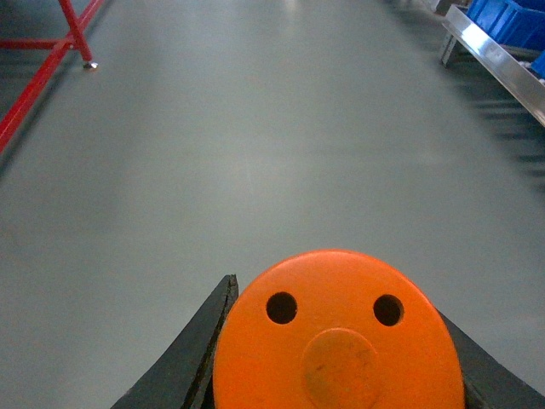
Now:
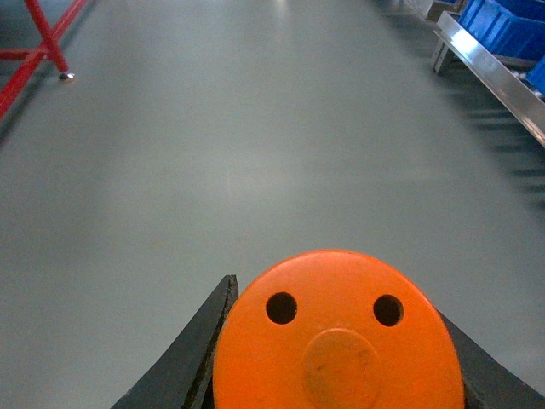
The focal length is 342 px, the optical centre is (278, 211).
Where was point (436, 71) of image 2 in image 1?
[444, 63]
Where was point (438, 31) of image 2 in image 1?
[447, 23]
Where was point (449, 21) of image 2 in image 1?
[457, 14]
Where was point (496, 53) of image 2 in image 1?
[502, 43]
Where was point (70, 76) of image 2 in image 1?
[93, 65]
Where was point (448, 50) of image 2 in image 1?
[456, 43]
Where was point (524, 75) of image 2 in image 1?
[529, 64]
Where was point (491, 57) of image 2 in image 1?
[499, 48]
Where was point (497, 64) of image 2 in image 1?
[505, 54]
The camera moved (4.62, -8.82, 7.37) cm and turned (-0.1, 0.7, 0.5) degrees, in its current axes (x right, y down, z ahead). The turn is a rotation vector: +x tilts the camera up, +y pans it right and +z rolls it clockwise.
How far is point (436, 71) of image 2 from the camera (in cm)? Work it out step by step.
In image 1: (444, 63)
Lens distortion: small
Corrected for the turn = (444, 63) rotated by (0.1, -0.7, -0.5) degrees = (438, 62)
Parallax in y = 62 − 71 = -9 px, too small to triangulate
Estimated depth ≈ 212.0 cm
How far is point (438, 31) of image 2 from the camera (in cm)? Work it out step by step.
In image 1: (447, 23)
Lens distortion: small
Corrected for the turn = (447, 23) rotated by (0.1, -0.7, -0.5) degrees = (440, 22)
Parallax in y = 22 − 31 = -9 px, too small to triangulate
Estimated depth ≈ 183.8 cm
